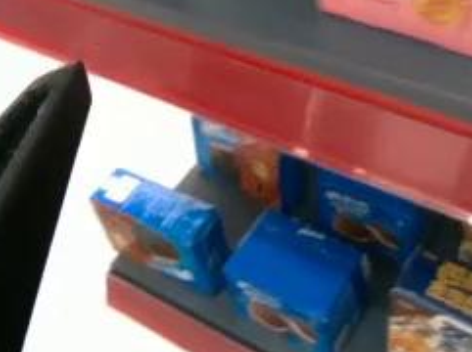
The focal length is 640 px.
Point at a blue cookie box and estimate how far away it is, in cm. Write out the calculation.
Location: (298, 270)
Endpoints: (237, 248), (359, 315)
Apparent size = √((359 − 237)² + (315 − 248)²) = 139 px
Real size ≈ 12.7 cm
Distance from the camera = focal length × real size / apparent size = 640 × 12.7 / 139 = 58.5 cm
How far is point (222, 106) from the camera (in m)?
0.315
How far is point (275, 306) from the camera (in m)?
0.567
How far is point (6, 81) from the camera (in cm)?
168.7
